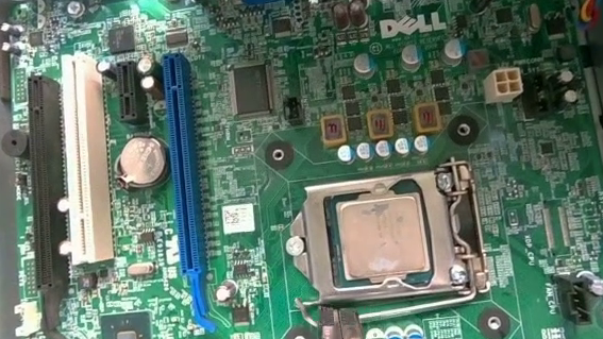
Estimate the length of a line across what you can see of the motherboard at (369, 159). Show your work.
True size ≈ 24.2 cm
Endpoints: (15, 196), (596, 136)
Size in the image = √((596 - 15)² + (196 - 136)²) = 584 px
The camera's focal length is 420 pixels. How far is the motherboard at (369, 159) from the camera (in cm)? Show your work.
Depth = focal length · true size / size in the image = 420 · 24.2 / 584 = 17.4 cm
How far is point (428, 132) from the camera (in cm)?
16.2
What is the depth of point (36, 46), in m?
0.19
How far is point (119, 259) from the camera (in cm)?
17.5
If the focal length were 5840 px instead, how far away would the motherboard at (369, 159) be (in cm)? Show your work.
Depth = focal length · true size / size in the image = 5840 · 24.2 / 584 = 242.0 cm
